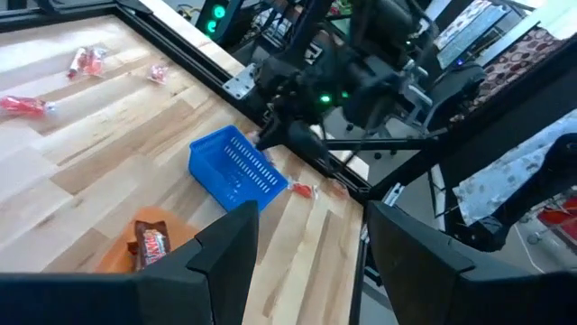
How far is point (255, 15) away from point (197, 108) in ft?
6.775

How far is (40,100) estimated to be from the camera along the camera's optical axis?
423mm

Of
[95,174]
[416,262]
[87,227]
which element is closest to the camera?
[416,262]

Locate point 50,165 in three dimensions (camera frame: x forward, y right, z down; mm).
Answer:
(380, -316, 1)

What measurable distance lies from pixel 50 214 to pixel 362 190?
60.6cm

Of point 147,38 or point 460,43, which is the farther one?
point 460,43

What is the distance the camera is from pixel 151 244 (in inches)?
13.40

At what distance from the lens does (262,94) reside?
66.6 centimetres

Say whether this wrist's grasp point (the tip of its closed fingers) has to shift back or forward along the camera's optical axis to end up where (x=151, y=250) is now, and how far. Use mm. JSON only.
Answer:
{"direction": "forward", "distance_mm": 226}

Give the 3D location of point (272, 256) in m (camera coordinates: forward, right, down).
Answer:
(0.489, -0.029, 0.154)

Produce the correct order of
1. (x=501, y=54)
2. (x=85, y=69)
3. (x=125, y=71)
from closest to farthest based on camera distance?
(x=85, y=69) < (x=125, y=71) < (x=501, y=54)

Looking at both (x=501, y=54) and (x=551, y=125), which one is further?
(x=501, y=54)

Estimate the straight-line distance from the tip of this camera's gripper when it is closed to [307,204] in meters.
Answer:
0.511

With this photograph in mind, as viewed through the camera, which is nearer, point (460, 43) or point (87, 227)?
point (87, 227)

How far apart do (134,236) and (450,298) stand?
0.373 metres

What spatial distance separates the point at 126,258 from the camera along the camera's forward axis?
35.6 centimetres

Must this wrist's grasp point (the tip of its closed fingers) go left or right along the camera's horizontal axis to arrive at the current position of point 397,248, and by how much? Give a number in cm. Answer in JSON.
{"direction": "right", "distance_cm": 2.0}

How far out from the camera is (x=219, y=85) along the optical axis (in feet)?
2.209

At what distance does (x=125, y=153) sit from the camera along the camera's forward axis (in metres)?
0.453

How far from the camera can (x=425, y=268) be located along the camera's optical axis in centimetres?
6.9

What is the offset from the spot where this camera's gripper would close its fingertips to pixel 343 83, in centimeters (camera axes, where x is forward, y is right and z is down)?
(26.5, 5.8, -12.3)

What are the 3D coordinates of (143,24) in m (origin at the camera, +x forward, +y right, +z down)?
(0.646, -0.327, -0.312)

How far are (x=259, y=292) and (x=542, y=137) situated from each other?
3125 mm

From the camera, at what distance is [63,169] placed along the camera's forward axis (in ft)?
1.266

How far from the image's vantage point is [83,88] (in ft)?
1.568

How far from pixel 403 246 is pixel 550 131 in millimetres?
3325
